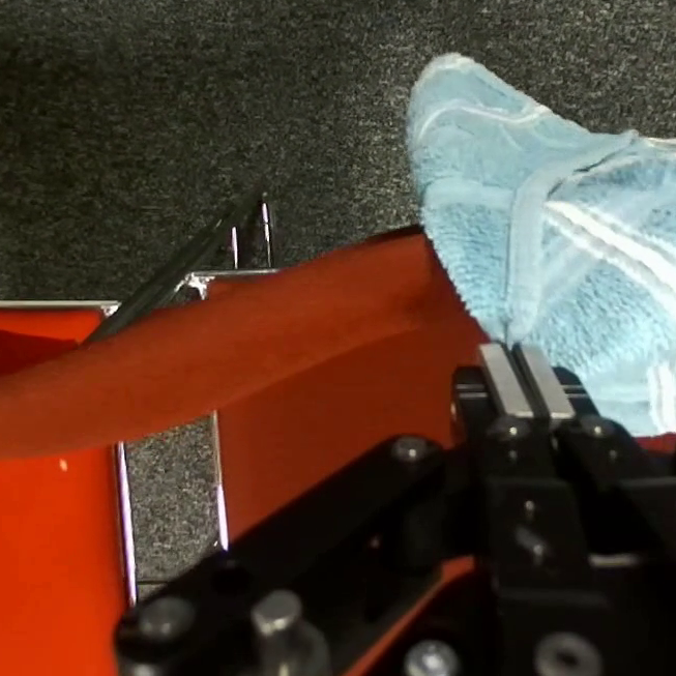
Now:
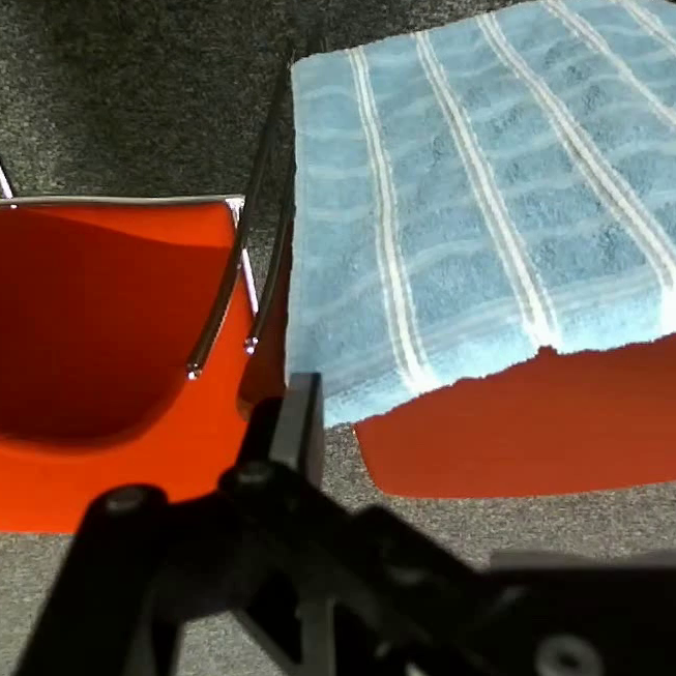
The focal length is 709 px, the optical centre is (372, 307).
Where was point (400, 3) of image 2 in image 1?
[346, 177]
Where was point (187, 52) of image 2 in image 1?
[127, 209]
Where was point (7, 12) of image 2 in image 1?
out of view
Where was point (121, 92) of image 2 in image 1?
[52, 245]
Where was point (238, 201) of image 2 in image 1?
[114, 309]
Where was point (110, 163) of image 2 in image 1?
hidden
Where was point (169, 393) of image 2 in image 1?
out of view
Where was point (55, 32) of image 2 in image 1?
out of view
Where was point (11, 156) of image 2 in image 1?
out of view
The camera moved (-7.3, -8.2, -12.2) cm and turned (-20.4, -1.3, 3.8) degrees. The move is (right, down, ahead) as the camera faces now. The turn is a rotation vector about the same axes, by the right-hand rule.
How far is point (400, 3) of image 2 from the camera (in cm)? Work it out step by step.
Same point in image 1: (346, 177)
Lens distortion: small
Corrected for the turn = (346, 177) rotated by (20.4, 1.3, -3.8) degrees = (341, -113)
Disparity in y = -113 - 3 = -116 px
Pixels from centre = -113 - 307 = -420 px
Depth = (focal length · move down - pixels from centre · move ahead) / disparity = (709 · (-8.2) - (-420) · (-12.2)) / (-116) = (-5813.8 - 5124) / (-116) = -10937.8 / (-116) = 94.3 cm
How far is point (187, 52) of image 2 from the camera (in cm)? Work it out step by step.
Same point in image 1: (127, 209)
Lens distortion: small
Corrected for the turn = (127, 209) rotated by (20.4, 1.3, -3.8) degrees = (101, -53)
Disparity in y = -53 - 52 = -105 px
Pixels from centre = -53 - 307 = -360 px
Depth = (focal length · move down - pixels from centre · move ahead) / disparity = (709 · (-8.2) - (-360) · (-12.2)) / (-105) = (-5813.8 - 4392) / (-105) = -10205.8 / (-105) = 97.2 cm
